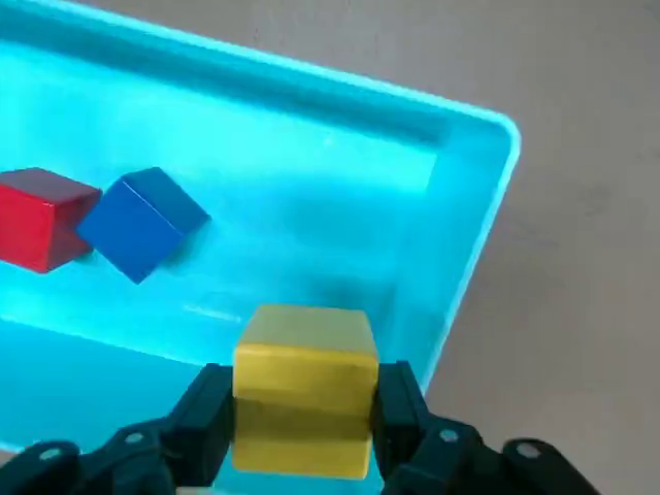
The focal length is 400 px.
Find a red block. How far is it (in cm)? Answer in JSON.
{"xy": [40, 220], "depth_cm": 23.6}
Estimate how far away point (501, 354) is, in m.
0.313
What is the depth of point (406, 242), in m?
0.281
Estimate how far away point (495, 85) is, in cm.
25.2
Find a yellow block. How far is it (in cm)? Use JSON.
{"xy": [306, 398], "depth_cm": 12.6}
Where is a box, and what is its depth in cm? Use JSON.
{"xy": [476, 244], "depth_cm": 18.1}
